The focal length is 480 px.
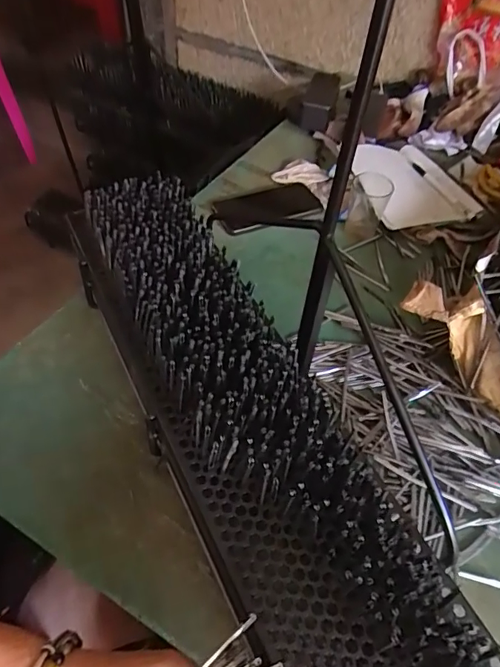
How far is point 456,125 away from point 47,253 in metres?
1.217

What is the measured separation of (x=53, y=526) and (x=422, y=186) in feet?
2.249

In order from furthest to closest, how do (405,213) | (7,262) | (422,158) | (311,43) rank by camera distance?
1. (7,262)
2. (311,43)
3. (422,158)
4. (405,213)

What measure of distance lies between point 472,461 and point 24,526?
441mm

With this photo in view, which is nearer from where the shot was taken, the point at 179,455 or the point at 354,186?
the point at 179,455

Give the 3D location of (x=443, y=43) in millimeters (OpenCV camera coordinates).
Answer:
(381, -568, 944)

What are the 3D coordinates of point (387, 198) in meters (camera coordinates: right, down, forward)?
(0.193, -0.189, 0.674)

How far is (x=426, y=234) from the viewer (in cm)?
71.7

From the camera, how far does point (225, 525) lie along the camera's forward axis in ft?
1.162

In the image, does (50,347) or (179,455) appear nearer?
(179,455)

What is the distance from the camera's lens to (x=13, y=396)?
20.26 inches

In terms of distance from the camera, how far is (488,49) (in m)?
0.907

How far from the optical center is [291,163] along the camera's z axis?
2.635 ft

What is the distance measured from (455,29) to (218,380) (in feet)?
2.996

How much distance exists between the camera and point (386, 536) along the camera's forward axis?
1.053 feet

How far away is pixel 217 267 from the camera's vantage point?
481 millimetres

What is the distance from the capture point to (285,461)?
1.144 ft

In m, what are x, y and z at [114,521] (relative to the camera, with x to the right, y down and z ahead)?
(-0.124, 0.172, 0.436)

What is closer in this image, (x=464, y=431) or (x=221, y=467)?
(x=221, y=467)

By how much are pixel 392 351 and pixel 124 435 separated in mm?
323

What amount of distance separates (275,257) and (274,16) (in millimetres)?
715

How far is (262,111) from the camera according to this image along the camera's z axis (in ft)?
3.967

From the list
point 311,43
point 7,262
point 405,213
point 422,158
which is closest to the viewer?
point 405,213
